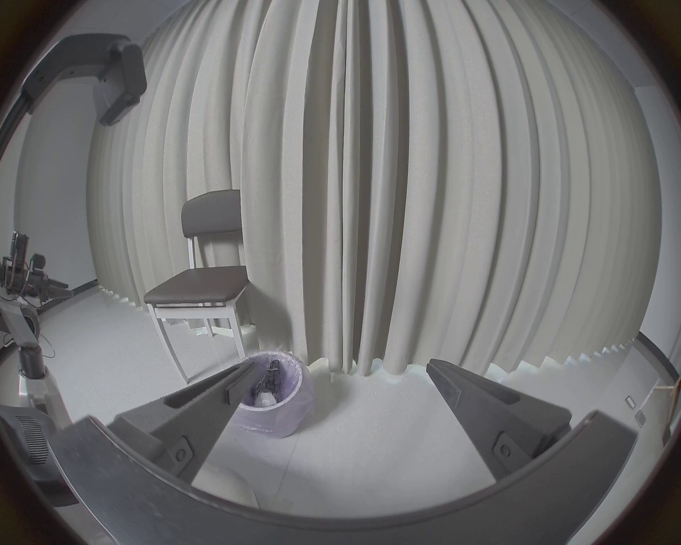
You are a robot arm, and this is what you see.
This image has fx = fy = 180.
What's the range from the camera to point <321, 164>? 55.5 centimetres
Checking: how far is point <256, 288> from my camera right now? 73.5 centimetres
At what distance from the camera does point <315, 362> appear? 84.8 centimetres
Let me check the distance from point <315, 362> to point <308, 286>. 41.7 centimetres
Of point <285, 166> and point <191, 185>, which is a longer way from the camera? Point <191, 185>
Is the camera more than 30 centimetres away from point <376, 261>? Yes
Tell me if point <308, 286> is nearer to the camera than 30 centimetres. No
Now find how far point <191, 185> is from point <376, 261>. 98.6 centimetres
